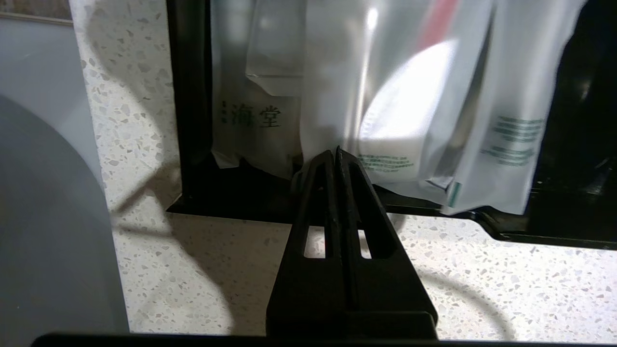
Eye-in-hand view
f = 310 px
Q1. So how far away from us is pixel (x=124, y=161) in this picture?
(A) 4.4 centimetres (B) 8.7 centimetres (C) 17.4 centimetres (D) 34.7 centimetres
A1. C

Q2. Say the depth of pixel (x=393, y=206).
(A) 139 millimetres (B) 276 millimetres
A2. A

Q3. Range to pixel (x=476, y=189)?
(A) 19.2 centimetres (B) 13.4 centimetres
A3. B

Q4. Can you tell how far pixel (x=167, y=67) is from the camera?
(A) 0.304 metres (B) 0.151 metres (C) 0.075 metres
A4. B

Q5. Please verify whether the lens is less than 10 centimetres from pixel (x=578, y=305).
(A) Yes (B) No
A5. B

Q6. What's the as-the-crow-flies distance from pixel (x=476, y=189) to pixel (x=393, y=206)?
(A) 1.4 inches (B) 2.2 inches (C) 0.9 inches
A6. A

